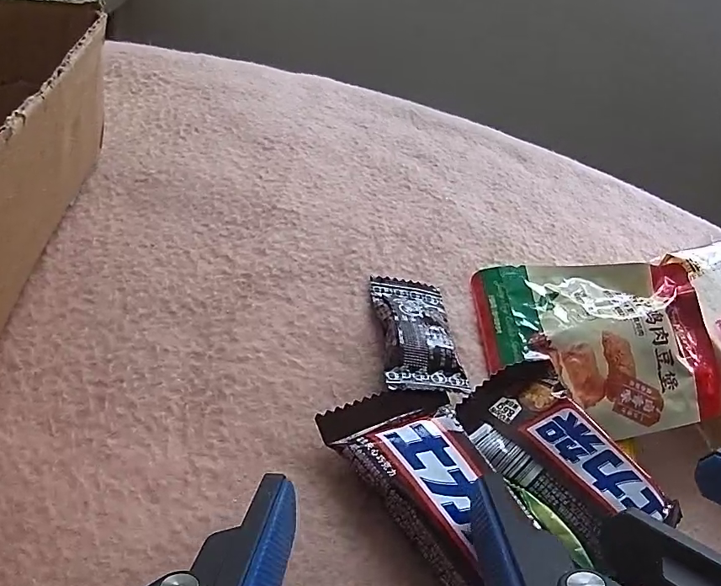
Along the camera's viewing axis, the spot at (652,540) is 10.4 cm out.
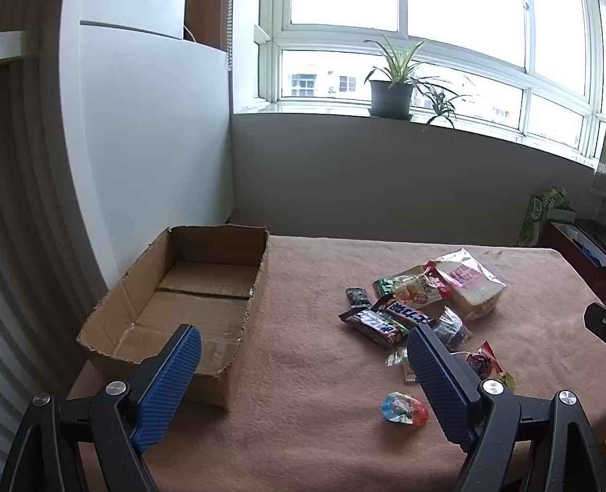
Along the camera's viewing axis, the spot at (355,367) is 28.7 cm out.
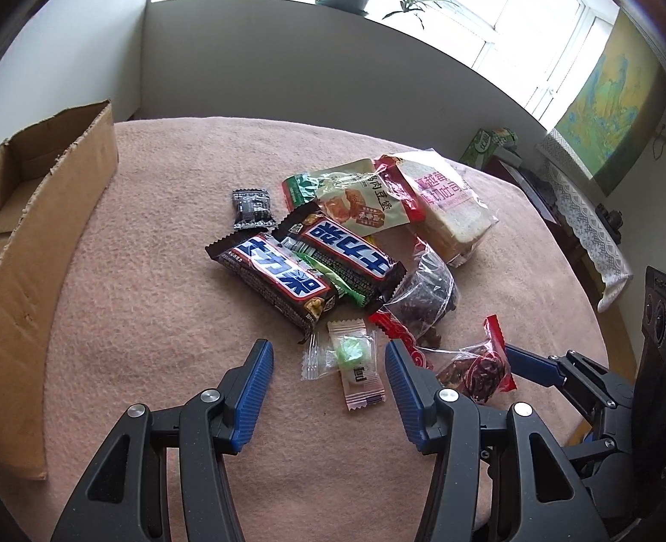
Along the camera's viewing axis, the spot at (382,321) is 13.3 cm out.
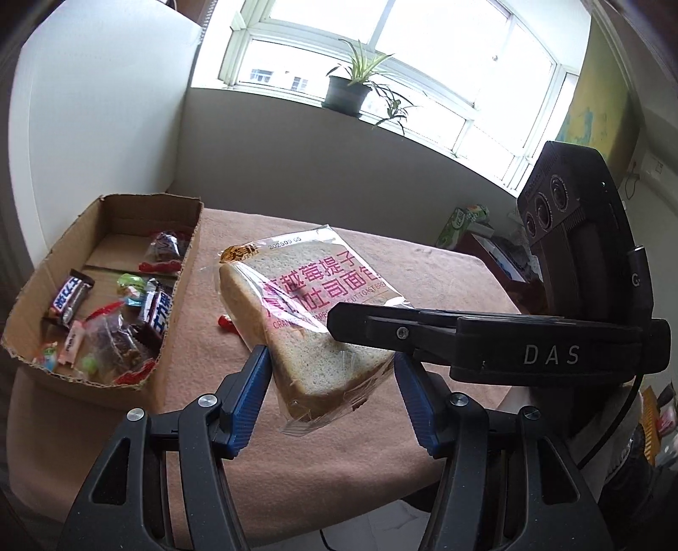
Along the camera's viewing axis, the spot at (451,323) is 8.2 cm out.
